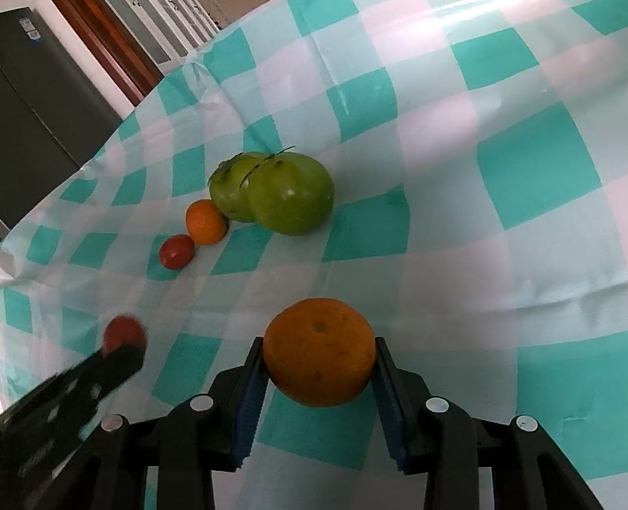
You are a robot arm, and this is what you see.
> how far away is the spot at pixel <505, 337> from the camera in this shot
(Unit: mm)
105mm
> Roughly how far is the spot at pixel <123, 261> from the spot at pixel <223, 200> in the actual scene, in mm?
160mm
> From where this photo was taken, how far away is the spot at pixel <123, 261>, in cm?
30.0cm
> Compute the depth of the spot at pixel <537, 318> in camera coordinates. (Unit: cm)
10.1cm
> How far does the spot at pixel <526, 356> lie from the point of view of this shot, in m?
0.095m
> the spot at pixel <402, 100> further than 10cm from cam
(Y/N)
Y
